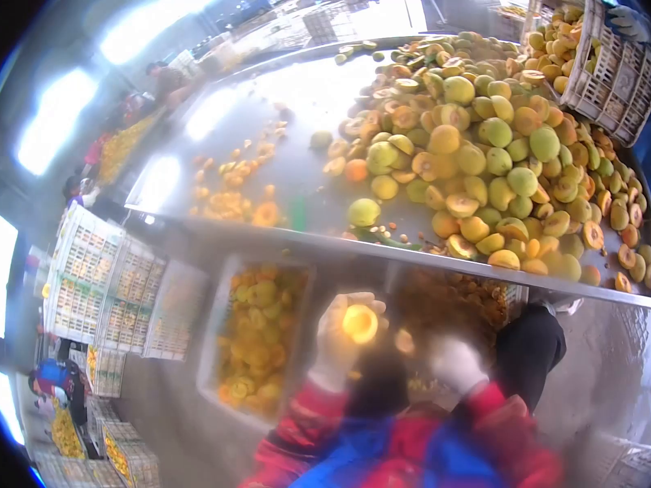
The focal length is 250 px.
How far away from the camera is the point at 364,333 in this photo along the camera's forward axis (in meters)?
0.354

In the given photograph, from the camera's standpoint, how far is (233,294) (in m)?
0.819

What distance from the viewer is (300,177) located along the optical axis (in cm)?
72.0

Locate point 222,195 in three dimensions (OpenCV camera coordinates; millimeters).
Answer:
(-342, -159, 766)

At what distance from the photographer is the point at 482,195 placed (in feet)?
1.296

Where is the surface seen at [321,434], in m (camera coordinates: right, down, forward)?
(-0.013, 0.272, 0.284)

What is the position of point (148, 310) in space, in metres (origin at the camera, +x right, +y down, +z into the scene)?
(-0.811, 0.288, 0.898)

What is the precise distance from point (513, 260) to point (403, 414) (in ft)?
1.049

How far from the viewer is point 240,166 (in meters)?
0.802

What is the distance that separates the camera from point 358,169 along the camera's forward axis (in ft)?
1.844

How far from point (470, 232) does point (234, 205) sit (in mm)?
628

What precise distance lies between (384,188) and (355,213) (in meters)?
0.092

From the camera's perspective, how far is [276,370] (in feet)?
2.158

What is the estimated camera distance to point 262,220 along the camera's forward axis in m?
0.622

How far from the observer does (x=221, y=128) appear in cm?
150.6

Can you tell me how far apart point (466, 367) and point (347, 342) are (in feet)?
0.629

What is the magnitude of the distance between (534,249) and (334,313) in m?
0.357

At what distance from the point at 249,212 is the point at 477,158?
583 millimetres
